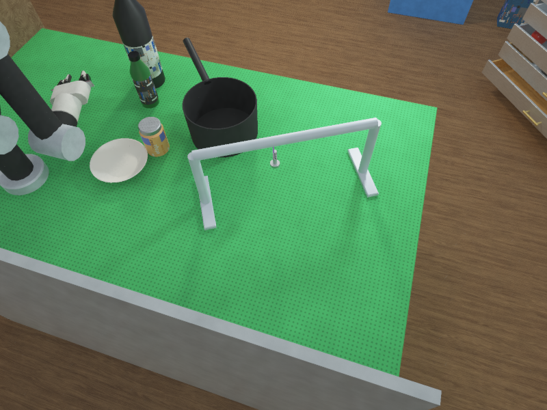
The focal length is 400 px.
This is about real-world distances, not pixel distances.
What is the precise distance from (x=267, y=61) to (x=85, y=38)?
4.437 ft

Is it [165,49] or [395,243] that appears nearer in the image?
[395,243]

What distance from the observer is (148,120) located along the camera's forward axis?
3.467 feet

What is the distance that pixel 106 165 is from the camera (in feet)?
3.60

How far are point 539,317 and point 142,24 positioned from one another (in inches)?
72.24

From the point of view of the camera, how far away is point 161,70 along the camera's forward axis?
4.097ft

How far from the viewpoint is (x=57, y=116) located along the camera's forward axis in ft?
3.42

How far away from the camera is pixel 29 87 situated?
935mm

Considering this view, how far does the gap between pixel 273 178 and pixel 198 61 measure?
407 mm

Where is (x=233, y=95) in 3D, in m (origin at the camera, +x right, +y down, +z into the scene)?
(-0.117, -0.321, 1.169)

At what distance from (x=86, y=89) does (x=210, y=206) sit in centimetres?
49.8

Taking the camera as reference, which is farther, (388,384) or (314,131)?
(314,131)

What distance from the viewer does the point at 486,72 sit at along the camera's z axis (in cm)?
226.6

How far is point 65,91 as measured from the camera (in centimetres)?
110.0

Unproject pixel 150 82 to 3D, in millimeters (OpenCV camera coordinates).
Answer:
(-356, -356, 1161)

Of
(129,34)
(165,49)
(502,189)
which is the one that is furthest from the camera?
(165,49)

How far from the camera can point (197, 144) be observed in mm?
1106
